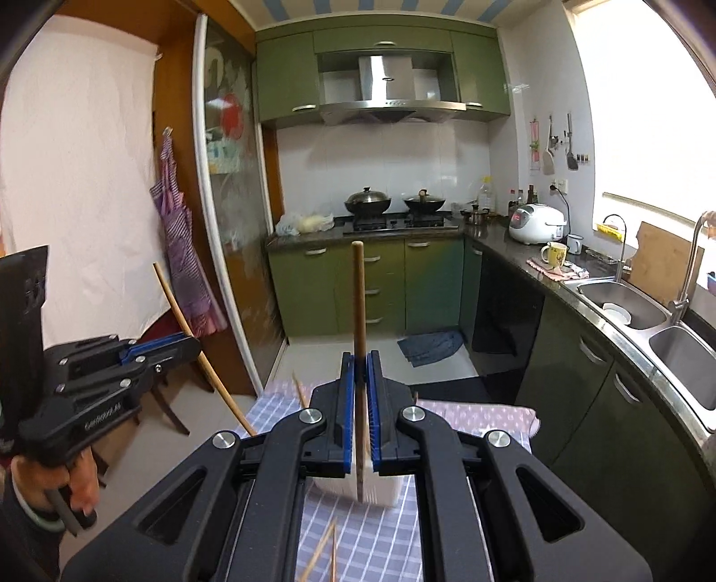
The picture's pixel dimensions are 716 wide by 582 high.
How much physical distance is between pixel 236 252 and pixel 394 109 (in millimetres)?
1301

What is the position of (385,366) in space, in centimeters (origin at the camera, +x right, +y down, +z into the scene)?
(19.5, 46.1, 174.4)

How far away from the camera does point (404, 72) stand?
1.39m

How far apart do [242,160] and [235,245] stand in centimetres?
53.8

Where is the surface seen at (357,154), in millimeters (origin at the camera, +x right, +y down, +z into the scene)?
(14, -1077, 1915)

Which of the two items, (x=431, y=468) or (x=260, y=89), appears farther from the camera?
(x=260, y=89)

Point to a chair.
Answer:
(169, 402)

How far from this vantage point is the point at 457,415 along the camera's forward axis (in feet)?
1.63

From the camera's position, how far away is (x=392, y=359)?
70.89 inches

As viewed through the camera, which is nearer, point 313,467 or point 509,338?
point 313,467

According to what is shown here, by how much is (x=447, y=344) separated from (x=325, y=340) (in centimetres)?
88.6

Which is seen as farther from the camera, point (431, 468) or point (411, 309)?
point (411, 309)

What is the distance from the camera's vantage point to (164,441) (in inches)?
45.75

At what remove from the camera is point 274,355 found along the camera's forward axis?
177.7 centimetres

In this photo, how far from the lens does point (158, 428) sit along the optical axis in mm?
1238

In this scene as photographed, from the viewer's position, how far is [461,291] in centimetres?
180.8

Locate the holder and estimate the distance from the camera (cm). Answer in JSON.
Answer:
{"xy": [381, 489], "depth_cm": 30.7}

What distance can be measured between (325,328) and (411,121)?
1.70 m

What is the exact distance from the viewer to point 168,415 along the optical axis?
1143mm
